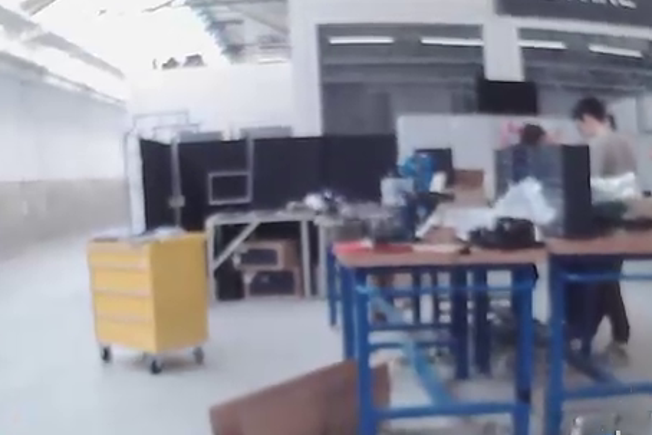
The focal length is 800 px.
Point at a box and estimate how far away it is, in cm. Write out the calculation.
Position in the image: (260, 283)
Endpoints: (244, 284), (300, 282)
Size in the image = √((300 − 244)² + (284 − 282)²) = 56 px
Physical size ≈ 52.4 cm
Distance = focal length × physical size / size in the image = 800 × 52.4 / 56 = 748.6 cm
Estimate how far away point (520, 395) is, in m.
3.402
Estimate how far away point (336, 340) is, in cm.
556.0
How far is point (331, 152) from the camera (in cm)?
735.6
